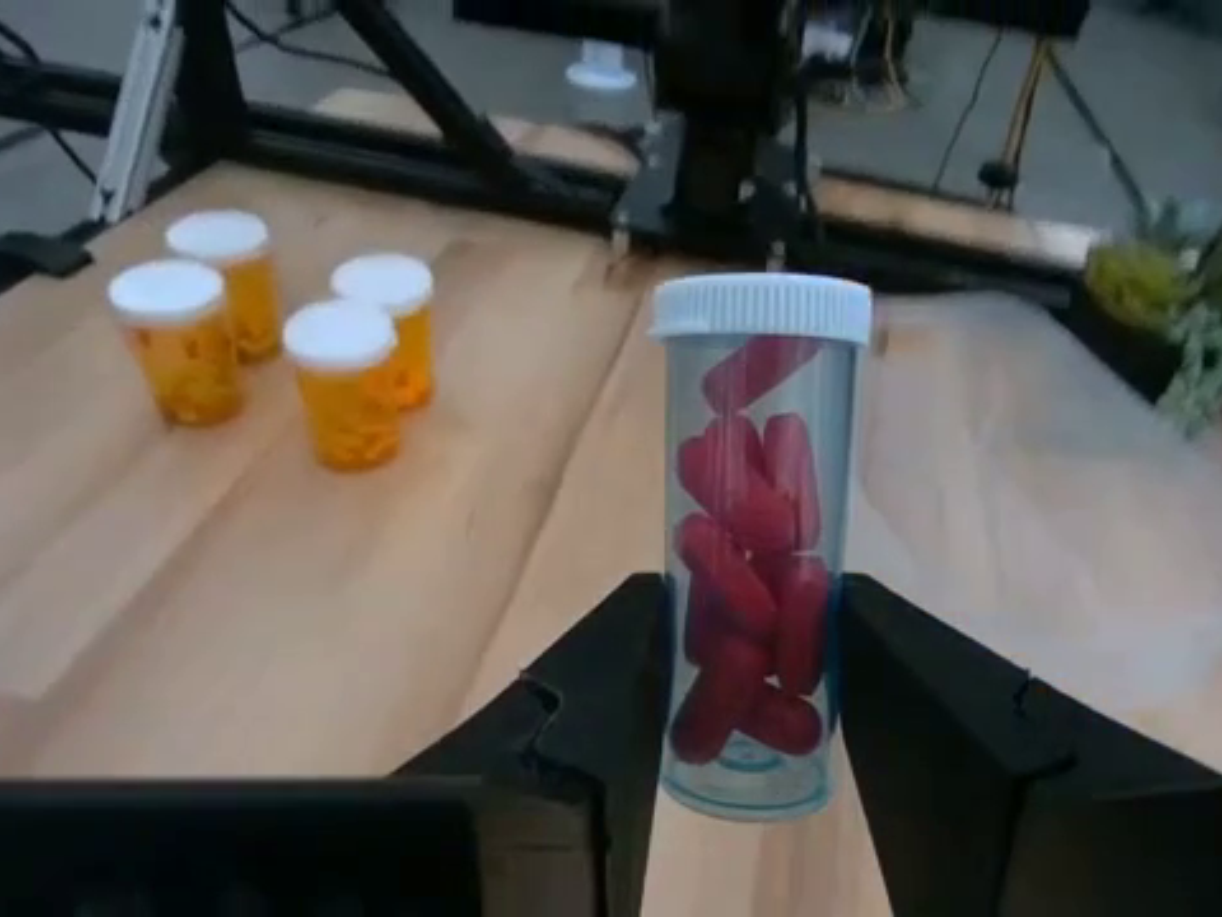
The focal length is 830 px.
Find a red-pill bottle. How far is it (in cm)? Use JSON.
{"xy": [767, 332], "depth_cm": 9.4}
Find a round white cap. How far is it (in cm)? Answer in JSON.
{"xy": [337, 332], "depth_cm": 34.9}
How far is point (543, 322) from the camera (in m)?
0.496
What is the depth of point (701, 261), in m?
0.573
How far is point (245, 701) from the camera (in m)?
0.292
